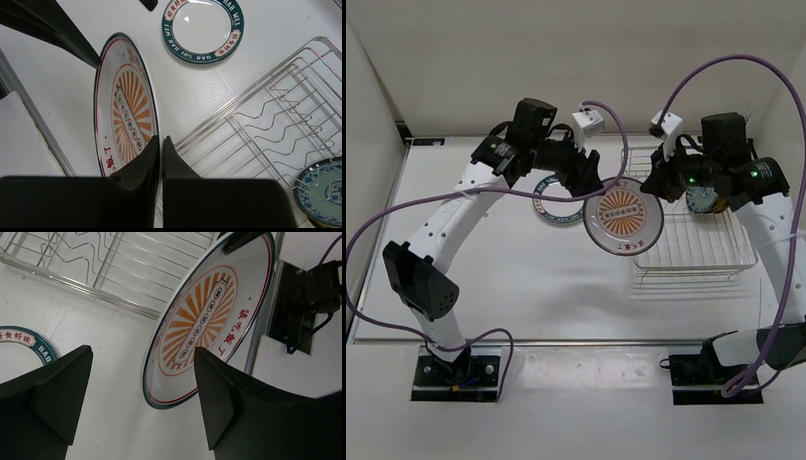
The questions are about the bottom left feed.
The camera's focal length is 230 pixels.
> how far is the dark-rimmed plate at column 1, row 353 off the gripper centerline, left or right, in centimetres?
Should be 25.4 centimetres left.
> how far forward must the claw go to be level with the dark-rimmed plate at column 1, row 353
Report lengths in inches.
About 5.2 inches along the axis.
